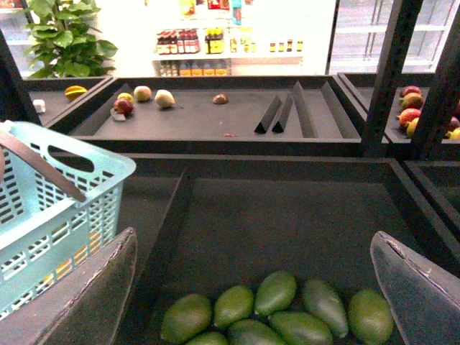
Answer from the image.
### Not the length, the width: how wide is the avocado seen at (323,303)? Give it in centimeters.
5.3 centimetres.

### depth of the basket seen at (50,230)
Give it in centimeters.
33.0 centimetres.

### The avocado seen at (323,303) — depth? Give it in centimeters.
46.7 centimetres.

